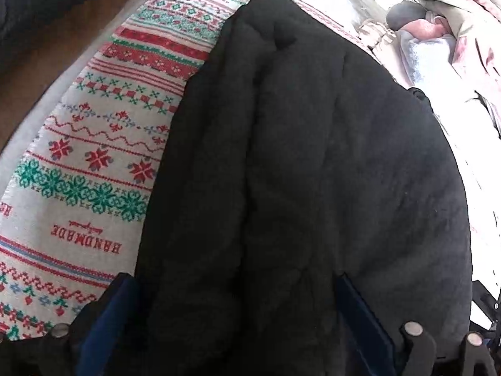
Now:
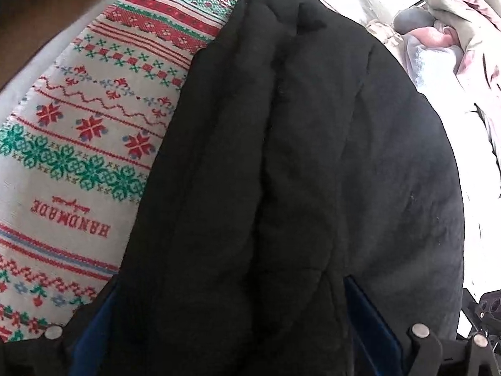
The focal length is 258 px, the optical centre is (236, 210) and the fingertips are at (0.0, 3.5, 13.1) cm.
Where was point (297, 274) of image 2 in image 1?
[276, 273]
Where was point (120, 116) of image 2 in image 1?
[123, 146]
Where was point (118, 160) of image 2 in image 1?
[124, 185]
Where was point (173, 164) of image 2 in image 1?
[167, 183]
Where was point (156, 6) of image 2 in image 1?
[148, 38]
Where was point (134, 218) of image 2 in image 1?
[140, 235]
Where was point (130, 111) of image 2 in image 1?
[132, 140]
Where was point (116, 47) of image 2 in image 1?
[115, 82]
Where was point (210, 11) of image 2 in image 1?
[200, 36]
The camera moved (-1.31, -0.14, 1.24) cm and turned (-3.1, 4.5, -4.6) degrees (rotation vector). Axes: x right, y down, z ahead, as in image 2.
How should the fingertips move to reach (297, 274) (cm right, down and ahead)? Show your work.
Match in image 1: (276, 273)
Lens distortion: small
With the camera's turn undone = (276, 273) rotated by (3.1, -4.5, 4.6) degrees = (251, 260)
Parallax in x = 251 - 297 = -46 px
Pixels from centre = 251 - 236 = 15 px
Depth = (focal length * move right - pixels from centre * move ahead) / parallax = (258 * (-1.31) - 15 * 1.24) / (-46) = (-337.98 - 18.6) / (-46) = -356.58 / (-46) = 7.8 cm
Right of the camera = (x - centre x) * depth / focal length = (297 - 236) * 7.8 / 258 = 1.8 cm
Down from the camera = (y - centre y) * depth / focal length = (274 - 210) * 7.8 / 258 = 1.9 cm
Offset = (right, down, depth) - fingertips = (1.8, 1.9, 7.8) - (0.0, 3.5, 13.1) = (1.8, -1.6, -5.3) cm
Between the fingers? no
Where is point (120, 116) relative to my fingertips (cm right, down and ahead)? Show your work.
Match in image 1: (123, 146)
Lens distortion: too large to triangulate
Depth by eye: about 11.7 cm
Right of the camera: about -6.0 cm
Down from the camera: about -4.8 cm
Offset = (right, down, depth) - fingertips = (-6.0, -4.8, 11.7) - (0.0, 3.5, 13.1) = (-6.0, -8.3, -1.4) cm
Between the fingers? no
